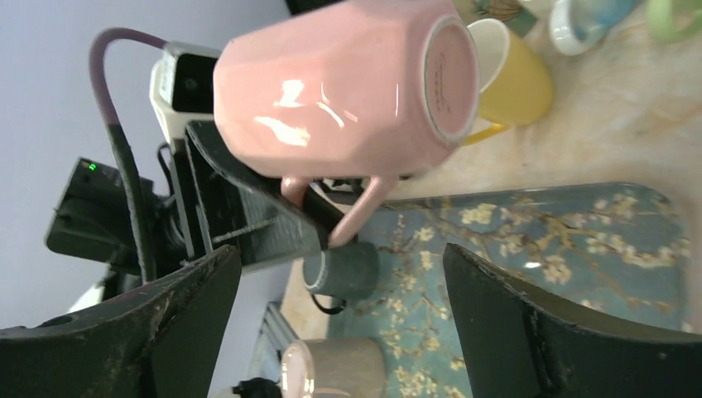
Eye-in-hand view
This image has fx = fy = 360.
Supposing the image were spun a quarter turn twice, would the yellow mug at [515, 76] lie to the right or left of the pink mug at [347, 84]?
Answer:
left
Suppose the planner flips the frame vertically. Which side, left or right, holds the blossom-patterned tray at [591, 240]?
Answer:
right
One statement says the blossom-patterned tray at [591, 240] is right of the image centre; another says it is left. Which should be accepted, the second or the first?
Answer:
the first
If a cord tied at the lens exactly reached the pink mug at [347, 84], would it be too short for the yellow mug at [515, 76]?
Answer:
yes
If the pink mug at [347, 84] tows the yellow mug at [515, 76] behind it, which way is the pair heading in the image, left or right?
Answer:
left
